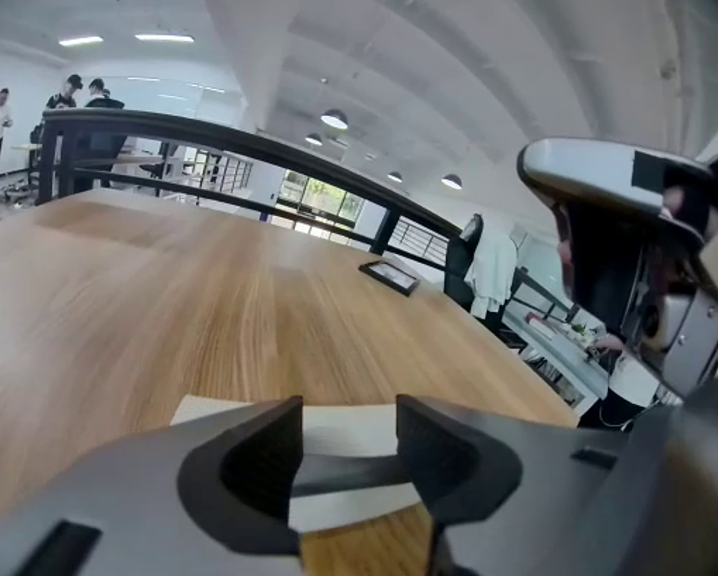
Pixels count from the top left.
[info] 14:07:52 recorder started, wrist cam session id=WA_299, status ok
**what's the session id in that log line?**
the session id is WA_299.

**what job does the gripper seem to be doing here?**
handling a light sheet on a table

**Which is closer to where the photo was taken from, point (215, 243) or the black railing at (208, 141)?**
point (215, 243)

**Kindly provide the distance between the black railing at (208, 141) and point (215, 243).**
roughly 47.5 centimetres

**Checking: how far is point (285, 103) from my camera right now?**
roughly 440.5 centimetres

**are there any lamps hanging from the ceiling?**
yes, a few lamps hang from the ceiling.

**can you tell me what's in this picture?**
a gripper is over a wooden table with a pale sheet and a small black-framed item on it, in a bright white room with people in the background.

